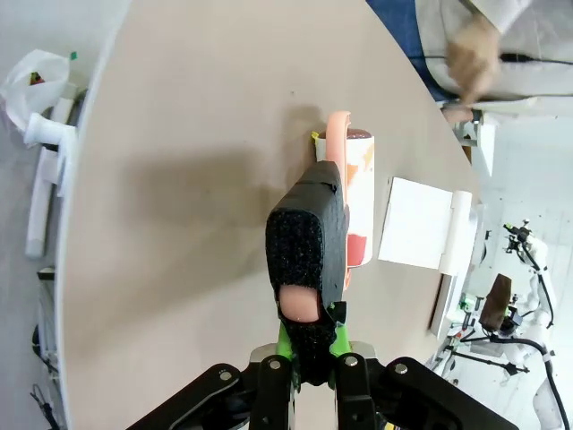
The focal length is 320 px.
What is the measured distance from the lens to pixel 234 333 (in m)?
0.218

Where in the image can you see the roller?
[360,193]

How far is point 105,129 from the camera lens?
131 mm

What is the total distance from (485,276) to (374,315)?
3825 mm

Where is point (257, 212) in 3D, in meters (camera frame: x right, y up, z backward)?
(-0.019, 0.005, -0.217)

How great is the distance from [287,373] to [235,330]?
131 mm

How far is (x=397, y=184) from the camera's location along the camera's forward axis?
380mm

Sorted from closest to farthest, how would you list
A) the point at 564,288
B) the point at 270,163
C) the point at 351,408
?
the point at 351,408, the point at 270,163, the point at 564,288

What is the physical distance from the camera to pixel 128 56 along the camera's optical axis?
5.15 inches

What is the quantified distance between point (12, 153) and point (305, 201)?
0.918 metres

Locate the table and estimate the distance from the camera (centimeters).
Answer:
(198, 135), 17.2 centimeters

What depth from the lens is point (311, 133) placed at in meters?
0.246

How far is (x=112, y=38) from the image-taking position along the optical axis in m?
0.122

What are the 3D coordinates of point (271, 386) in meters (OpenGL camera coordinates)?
(-0.004, -0.050, -0.089)

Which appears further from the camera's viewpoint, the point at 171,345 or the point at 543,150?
the point at 543,150

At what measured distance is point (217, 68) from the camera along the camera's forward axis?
0.562 ft

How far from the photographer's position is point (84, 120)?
0.404 ft

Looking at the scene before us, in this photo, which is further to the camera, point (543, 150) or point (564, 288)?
point (543, 150)

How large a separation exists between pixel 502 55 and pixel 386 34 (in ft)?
1.235
